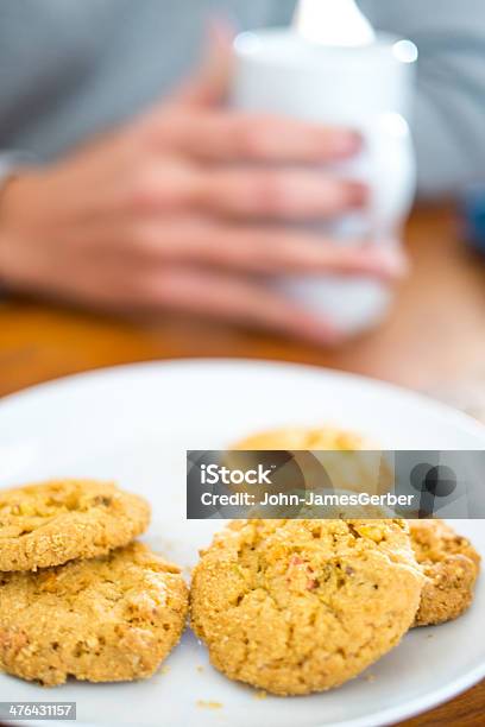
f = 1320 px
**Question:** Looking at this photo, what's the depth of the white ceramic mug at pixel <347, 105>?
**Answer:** The camera sees the white ceramic mug at pixel <347, 105> at a depth of 49.9 centimetres.

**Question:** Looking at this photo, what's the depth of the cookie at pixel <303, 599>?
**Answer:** The camera sees the cookie at pixel <303, 599> at a depth of 34.2 centimetres.

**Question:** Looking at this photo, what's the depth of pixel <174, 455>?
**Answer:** The camera sees pixel <174, 455> at a depth of 42.9 centimetres.

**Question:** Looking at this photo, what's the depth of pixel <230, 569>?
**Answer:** The camera sees pixel <230, 569> at a depth of 35.4 centimetres.

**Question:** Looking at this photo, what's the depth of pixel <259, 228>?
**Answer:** The camera sees pixel <259, 228> at a depth of 55.4 centimetres.

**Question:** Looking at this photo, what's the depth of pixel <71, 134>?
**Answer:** The camera sees pixel <71, 134> at a depth of 73.1 centimetres.

